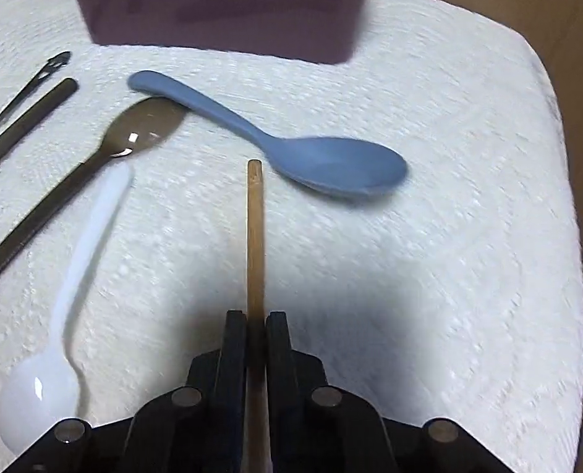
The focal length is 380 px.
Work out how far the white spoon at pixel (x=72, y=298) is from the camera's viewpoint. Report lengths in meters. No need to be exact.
The white spoon at pixel (x=72, y=298) sits about 0.13 meters away.
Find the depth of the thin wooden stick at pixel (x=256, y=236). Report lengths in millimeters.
The camera is 152 millimeters from the thin wooden stick at pixel (x=256, y=236).
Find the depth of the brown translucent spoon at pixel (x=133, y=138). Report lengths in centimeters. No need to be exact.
I'd estimate 17 centimeters.
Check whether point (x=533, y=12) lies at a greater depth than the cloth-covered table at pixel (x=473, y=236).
yes
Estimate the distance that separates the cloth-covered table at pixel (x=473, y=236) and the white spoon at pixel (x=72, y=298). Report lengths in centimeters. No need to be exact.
It's about 17 centimeters.
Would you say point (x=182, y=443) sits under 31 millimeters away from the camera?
no
